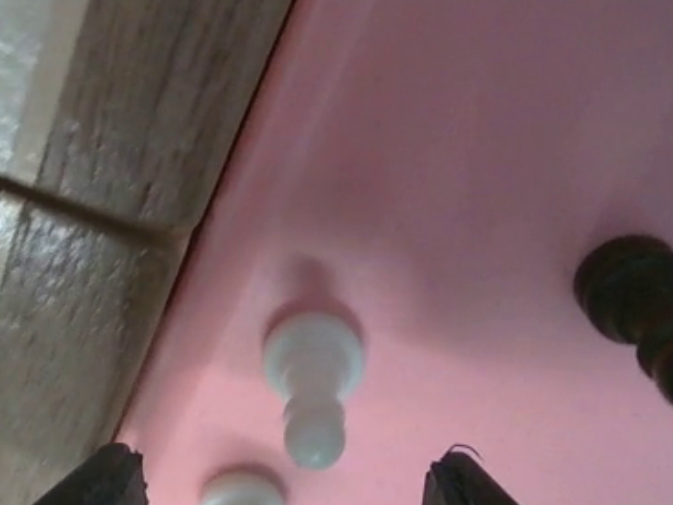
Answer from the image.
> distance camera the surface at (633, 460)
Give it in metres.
Estimated at 0.127 metres.
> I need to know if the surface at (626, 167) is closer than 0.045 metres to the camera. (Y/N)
N
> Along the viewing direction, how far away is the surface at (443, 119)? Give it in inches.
About 3.9 inches.
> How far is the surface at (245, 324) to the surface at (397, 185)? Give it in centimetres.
The distance is about 3.2 centimetres.
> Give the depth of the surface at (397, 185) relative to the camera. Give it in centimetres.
About 10.2 centimetres.
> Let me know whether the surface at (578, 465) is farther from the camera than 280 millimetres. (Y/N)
N
